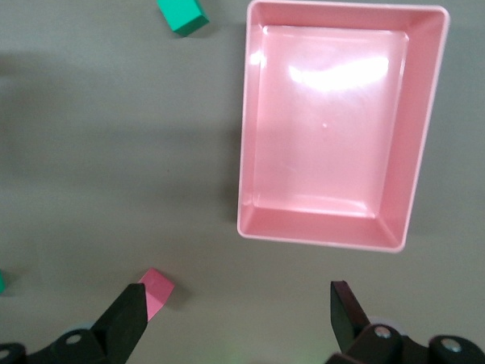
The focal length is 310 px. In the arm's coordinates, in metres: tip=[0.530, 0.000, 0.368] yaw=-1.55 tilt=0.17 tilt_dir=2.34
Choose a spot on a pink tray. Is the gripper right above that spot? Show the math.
Pink tray: pixel (340, 74)
Spot straight below the gripper: (277, 157)
Error right in the picture ~ 0.099 m
Error up in the picture ~ 0.132 m
Picture right, in the arm's axes = (cos(yaw), sin(yaw)) = (cos(-1.55), sin(-1.55)) = (0.021, -1.000)
Picture up, in the arm's axes = (-sin(yaw), cos(yaw)) = (1.000, 0.021)
Move = error right * picture right + error up * picture up = 0.099 * (0.021, -1.000) + 0.132 * (1.000, 0.021) = (0.134, -0.096) m
New position = tip + move = (0.530, 0.000) + (0.134, -0.096) = (0.664, -0.096) m
Length of the move = sqrt(0.134**2 + (-0.096)**2) = 0.165 m
Lined up (within 0.02 m)? 0.165 >= 0.02, so no
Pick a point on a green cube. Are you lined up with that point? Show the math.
Green cube: pixel (182, 11)
Spot straight below the gripper: (277, 157)
Error right in the picture ~ -0.131 m
Error up in the picture ~ 0.220 m
Picture right, in the arm's axes = (cos(yaw), sin(yaw)) = (cos(-1.55), sin(-1.55)) = (0.021, -1.000)
Picture up, in the arm's axes = (-sin(yaw), cos(yaw)) = (1.000, 0.021)
Move = error right * picture right + error up * picture up = -0.131 * (0.021, -1.000) + 0.220 * (1.000, 0.021) = (0.217, 0.136) m
New position = tip + move = (0.530, 0.000) + (0.217, 0.136) = (0.747, 0.136) m
Length of the move = sqrt(0.217**2 + 0.136**2) = 0.256 m
Lined up (within 0.02 m)? 0.256 >= 0.02, so no
